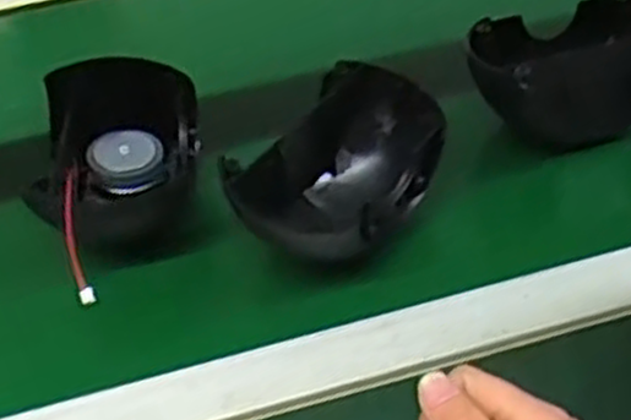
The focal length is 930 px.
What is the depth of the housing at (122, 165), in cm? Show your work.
Edge pixels: (133, 57), (87, 305)
Actual size ≈ 15.3 cm
Size in the image = √((133 - 87)² + (305 - 57)²) = 252 px
Distance = focal length × actual size / size in the image = 930 × 15.3 / 252 = 56.5 cm
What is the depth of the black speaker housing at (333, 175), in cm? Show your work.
Edge pixels: (254, 234), (426, 92)
Actual size ≈ 13.1 cm
Size in the image = √((426 - 254)² + (234 - 92)²) = 223 px
Distance = focal length × actual size / size in the image = 930 × 13.1 / 223 = 54.6 cm
